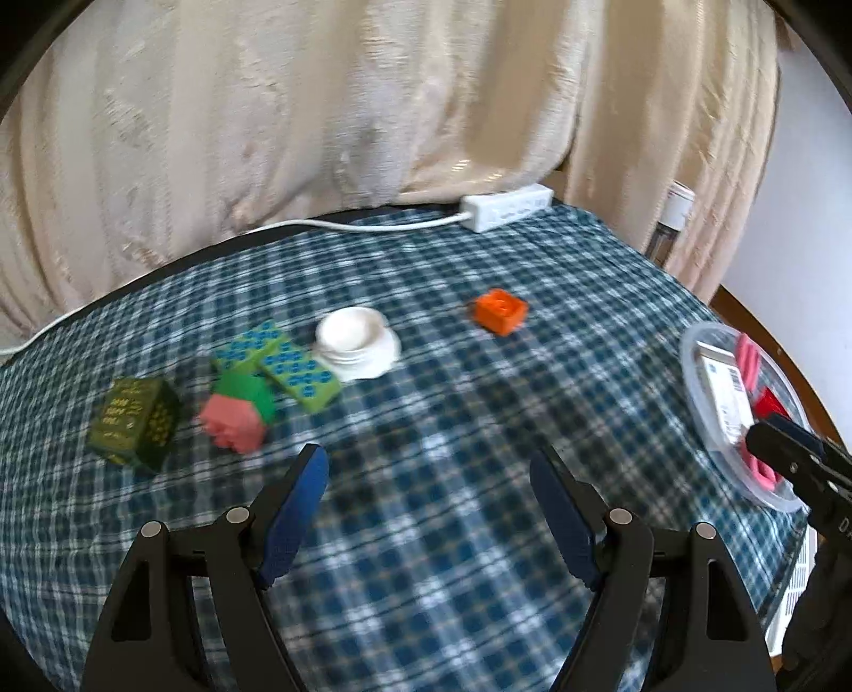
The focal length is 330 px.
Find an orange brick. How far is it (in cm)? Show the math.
Location: (501, 312)
Edge pixels: (475, 299), (522, 325)
Size in pixels = sqrt((522 - 475)^2 + (325 - 299)^2) = 54 px
Real size: about 4.6 cm
Distance from the camera = focal length * real size / size in pixels = 330 * 4.6 / 54 = 28.1 cm
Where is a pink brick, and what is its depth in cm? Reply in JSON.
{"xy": [235, 423], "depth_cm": 16.6}
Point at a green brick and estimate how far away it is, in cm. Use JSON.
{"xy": [248, 392], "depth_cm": 18.1}
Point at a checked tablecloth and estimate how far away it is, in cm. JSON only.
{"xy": [437, 533], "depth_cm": 16.1}
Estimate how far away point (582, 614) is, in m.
0.125
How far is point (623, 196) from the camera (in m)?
0.489
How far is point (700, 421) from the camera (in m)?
0.189
